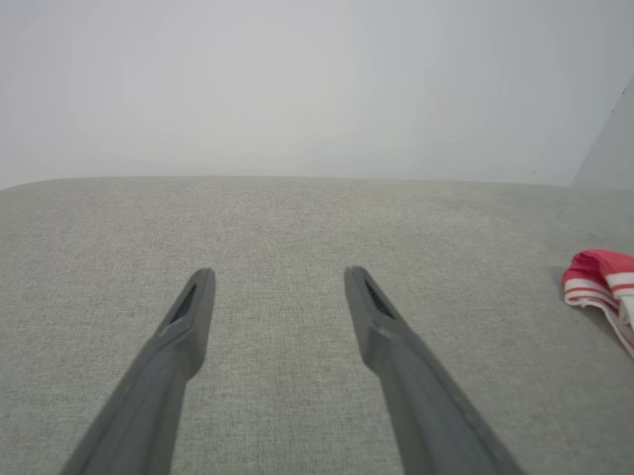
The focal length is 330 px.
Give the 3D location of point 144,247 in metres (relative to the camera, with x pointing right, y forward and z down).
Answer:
(-0.148, 0.269, 0.008)

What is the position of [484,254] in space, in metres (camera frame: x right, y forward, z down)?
(0.144, 0.302, 0.015)

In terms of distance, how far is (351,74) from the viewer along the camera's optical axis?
0.532 meters

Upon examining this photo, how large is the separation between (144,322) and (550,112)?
0.764 meters

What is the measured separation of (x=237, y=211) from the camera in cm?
32.9

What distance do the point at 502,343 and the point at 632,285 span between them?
100 mm

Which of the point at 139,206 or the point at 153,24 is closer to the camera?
the point at 139,206

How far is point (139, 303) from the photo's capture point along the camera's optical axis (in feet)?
0.723

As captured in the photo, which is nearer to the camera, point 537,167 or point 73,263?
point 73,263

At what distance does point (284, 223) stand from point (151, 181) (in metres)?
0.201

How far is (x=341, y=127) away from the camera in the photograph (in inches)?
22.81

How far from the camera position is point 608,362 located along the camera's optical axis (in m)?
0.226

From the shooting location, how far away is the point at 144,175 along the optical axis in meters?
0.550

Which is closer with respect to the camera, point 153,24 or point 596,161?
point 153,24

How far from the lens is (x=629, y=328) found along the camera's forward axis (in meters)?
0.243

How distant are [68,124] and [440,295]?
0.586 m

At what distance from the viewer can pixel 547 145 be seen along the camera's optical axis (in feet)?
2.262

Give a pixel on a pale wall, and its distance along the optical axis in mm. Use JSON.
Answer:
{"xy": [257, 79], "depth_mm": 506}
